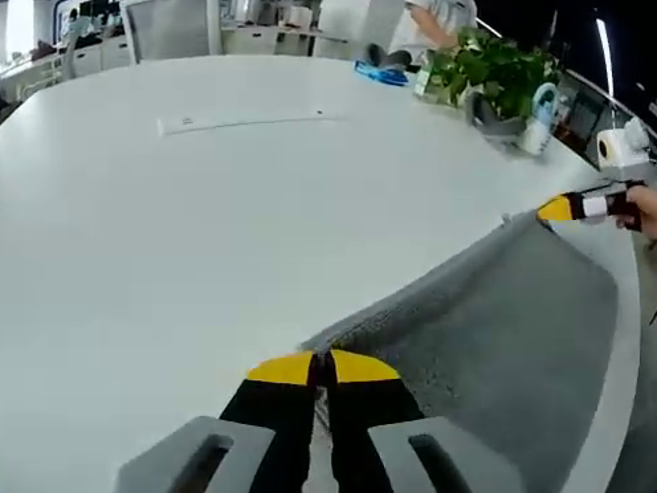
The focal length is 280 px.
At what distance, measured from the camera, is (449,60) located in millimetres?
574

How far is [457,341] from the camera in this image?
5.90 inches

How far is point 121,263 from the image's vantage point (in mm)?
157

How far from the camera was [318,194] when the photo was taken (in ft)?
0.83

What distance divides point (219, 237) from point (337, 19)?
12.190ft

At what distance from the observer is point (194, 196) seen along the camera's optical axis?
0.22 meters

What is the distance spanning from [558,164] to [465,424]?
0.89 m

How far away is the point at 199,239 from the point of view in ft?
0.62

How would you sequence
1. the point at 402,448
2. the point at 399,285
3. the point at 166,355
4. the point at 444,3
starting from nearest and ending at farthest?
the point at 402,448 < the point at 166,355 < the point at 399,285 < the point at 444,3

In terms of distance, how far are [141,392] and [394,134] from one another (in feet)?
1.43

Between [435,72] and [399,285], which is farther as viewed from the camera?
[435,72]

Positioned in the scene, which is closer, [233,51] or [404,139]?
[404,139]

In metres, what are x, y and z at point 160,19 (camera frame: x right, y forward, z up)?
(-0.624, 0.626, 0.808)

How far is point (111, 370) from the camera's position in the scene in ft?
0.36

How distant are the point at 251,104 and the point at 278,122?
87mm

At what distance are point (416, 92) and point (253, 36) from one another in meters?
2.10

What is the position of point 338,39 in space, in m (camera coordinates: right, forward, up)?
(0.104, 2.487, 2.278)

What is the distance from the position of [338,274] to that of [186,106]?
36.3cm

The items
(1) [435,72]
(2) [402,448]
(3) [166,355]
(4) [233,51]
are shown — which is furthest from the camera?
(4) [233,51]

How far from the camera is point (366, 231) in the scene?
0.23 meters

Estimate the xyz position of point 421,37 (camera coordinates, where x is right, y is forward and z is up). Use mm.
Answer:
(497, 1120, 1091)

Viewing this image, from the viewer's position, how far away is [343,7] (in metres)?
2.48

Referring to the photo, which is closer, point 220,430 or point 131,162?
point 220,430
